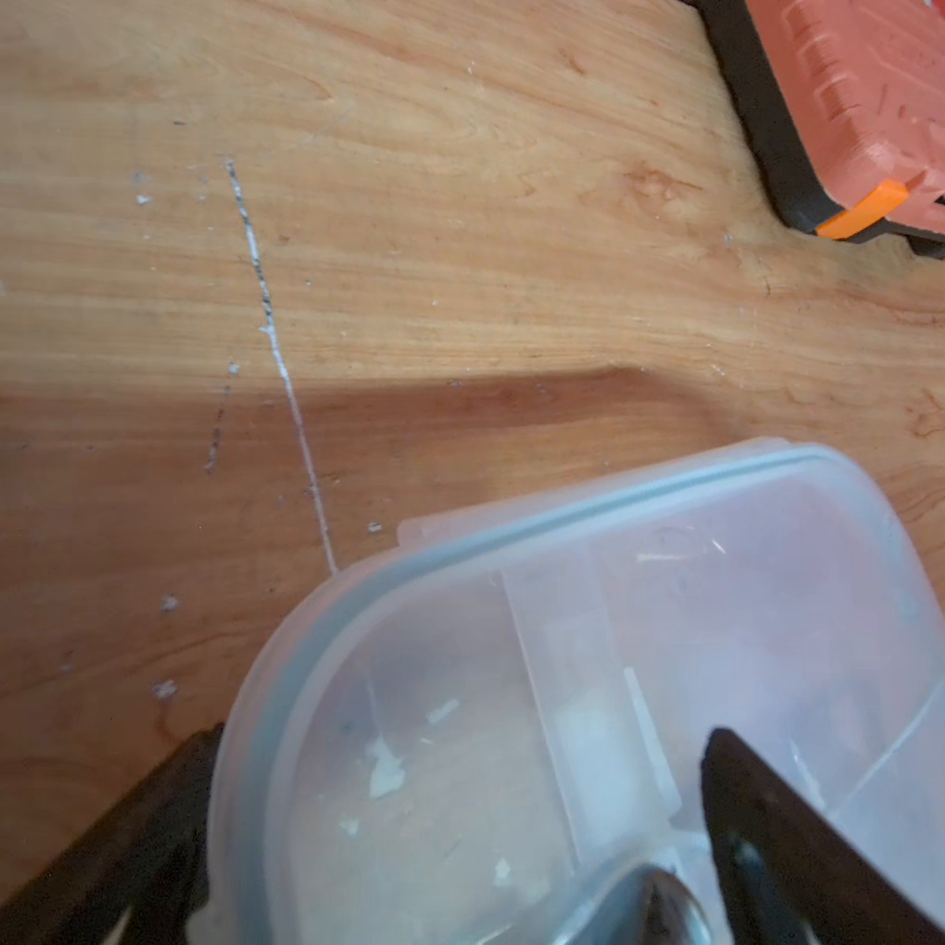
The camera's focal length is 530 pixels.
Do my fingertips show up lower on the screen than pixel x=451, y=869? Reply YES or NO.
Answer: NO
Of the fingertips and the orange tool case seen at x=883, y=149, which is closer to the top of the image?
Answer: the orange tool case seen at x=883, y=149
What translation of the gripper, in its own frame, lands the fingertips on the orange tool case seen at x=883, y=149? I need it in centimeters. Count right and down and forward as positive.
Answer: [22.4, -9.8, 25.5]
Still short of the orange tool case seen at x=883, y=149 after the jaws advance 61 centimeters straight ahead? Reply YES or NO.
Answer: NO
